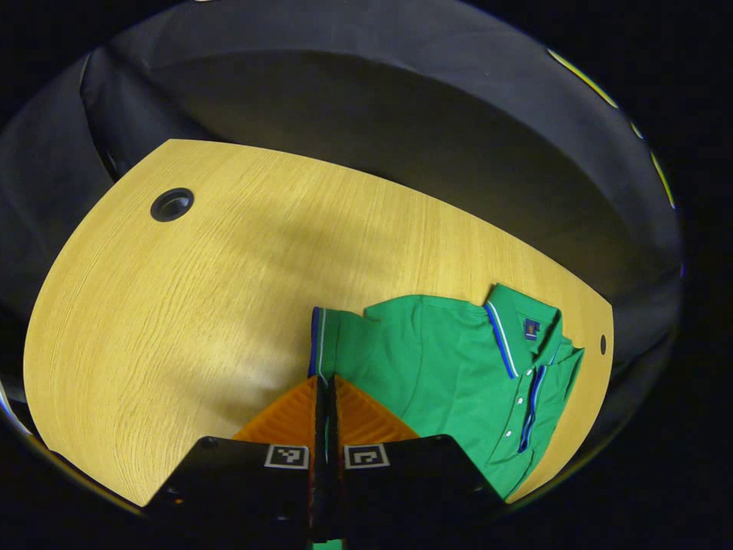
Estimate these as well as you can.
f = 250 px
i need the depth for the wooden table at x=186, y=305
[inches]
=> About 6.6 inches.
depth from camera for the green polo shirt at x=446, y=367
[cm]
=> About 20.6 centimeters.
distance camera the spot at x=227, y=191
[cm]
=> About 23.4 centimeters.
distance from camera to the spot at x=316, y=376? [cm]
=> About 14.2 centimeters.
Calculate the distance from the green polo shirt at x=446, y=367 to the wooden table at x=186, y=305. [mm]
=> About 243 millimeters.
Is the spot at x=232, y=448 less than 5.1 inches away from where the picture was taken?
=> Yes.
